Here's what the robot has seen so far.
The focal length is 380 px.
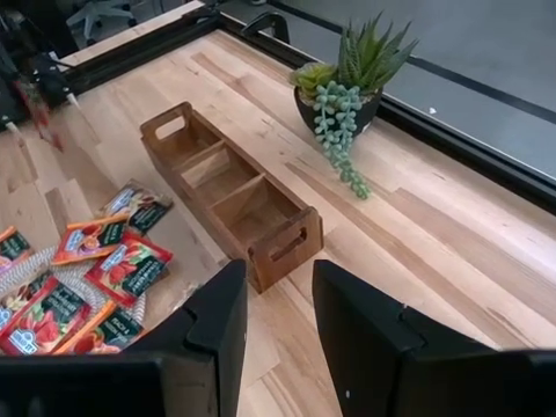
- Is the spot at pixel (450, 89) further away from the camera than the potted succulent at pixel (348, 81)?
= Yes.
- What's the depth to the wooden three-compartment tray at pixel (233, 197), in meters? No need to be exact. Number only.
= 0.36
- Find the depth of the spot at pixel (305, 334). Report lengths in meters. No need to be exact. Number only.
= 0.32
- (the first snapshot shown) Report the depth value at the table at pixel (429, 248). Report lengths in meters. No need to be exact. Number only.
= 0.36
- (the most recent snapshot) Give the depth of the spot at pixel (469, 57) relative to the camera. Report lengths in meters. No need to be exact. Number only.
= 2.06
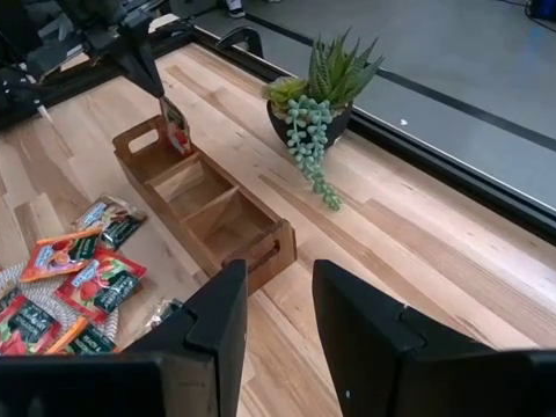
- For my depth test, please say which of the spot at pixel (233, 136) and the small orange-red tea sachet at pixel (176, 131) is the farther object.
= spot at pixel (233, 136)
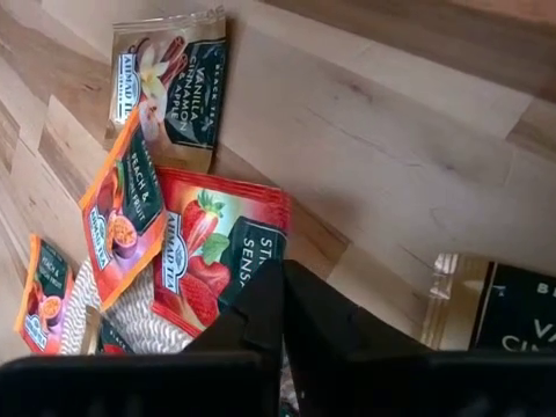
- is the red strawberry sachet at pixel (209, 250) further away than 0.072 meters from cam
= Yes.
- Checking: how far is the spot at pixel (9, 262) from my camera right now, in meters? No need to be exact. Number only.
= 0.29
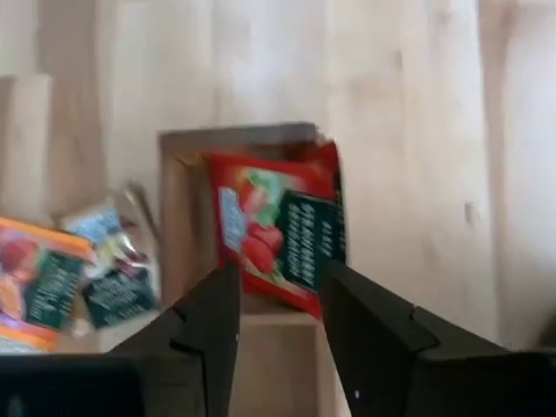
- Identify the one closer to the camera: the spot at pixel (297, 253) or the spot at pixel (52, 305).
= spot at pixel (297, 253)
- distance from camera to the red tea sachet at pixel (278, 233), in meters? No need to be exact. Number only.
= 0.15
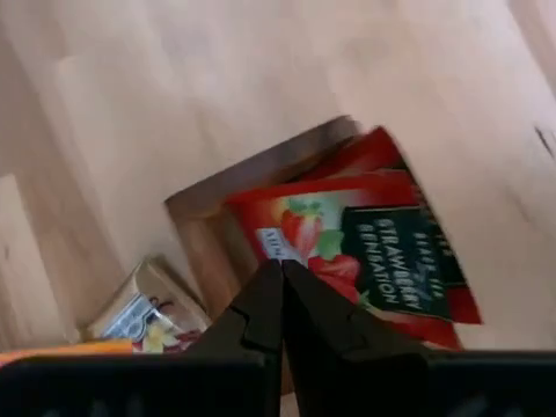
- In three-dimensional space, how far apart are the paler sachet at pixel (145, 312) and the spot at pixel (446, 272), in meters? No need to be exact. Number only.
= 0.14
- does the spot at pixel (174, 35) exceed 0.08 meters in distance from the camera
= Yes.
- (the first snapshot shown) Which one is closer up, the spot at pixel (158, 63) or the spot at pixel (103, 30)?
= spot at pixel (158, 63)
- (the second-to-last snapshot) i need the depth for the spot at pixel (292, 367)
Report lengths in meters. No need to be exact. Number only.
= 0.20
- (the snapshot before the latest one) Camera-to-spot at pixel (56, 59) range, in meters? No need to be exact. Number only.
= 0.23
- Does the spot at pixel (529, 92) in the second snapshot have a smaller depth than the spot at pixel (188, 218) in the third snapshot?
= No.
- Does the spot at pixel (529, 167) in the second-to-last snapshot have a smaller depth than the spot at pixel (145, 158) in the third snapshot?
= No.
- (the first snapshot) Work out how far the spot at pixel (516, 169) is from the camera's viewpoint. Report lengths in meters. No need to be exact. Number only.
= 0.39
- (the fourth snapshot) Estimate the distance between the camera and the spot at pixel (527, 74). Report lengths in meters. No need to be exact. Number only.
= 0.22
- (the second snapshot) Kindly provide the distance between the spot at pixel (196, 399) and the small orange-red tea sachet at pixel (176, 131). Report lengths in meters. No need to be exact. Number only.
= 0.42
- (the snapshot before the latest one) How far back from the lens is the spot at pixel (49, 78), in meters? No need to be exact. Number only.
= 0.23
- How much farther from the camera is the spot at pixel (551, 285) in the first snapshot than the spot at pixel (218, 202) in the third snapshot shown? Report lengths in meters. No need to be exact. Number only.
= 0.18
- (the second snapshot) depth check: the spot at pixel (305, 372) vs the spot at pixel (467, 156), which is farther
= spot at pixel (467, 156)
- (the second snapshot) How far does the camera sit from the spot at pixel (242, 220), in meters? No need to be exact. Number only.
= 0.39
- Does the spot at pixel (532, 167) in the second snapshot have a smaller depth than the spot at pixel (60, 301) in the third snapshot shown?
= No.
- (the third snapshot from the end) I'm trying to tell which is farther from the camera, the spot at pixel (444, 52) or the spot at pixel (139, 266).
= spot at pixel (139, 266)
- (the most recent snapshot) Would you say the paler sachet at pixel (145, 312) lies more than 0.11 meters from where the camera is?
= Yes.
